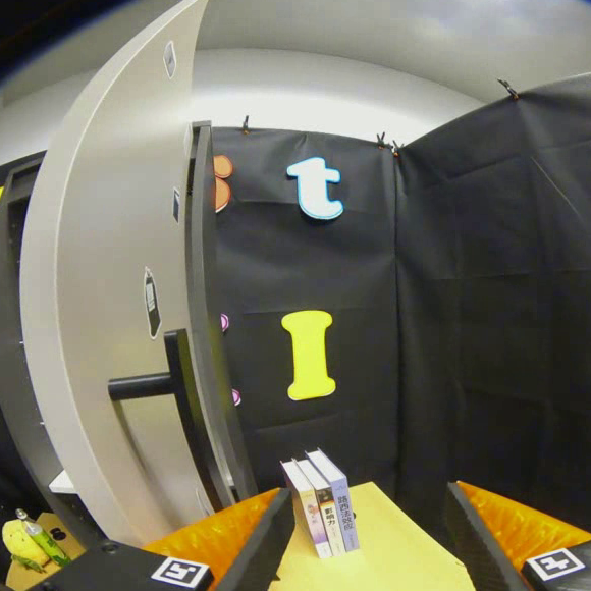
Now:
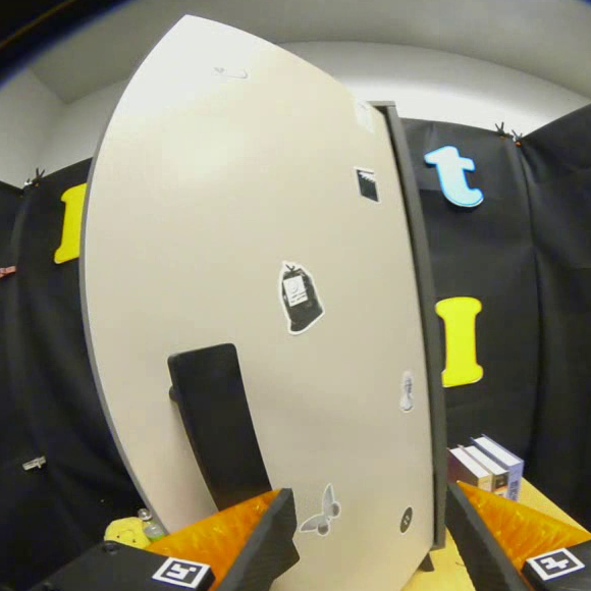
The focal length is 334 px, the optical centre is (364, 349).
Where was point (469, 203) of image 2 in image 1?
[326, 215]
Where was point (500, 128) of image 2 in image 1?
[380, 138]
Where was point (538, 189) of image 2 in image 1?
[406, 199]
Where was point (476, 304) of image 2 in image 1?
[326, 317]
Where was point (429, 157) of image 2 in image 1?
[291, 169]
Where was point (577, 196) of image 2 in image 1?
[443, 205]
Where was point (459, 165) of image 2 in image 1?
[322, 177]
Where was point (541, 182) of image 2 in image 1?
[410, 193]
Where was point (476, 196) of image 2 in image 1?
[335, 208]
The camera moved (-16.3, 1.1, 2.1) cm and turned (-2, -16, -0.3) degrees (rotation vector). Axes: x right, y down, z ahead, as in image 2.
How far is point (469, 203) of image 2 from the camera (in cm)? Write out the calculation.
Match in image 1: (326, 215)
Lens distortion: too large to triangulate
Estimated depth ~ 86.4 cm
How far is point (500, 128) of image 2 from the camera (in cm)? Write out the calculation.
Match in image 1: (380, 138)
Lens distortion: too large to triangulate
Estimated depth ~ 84.4 cm
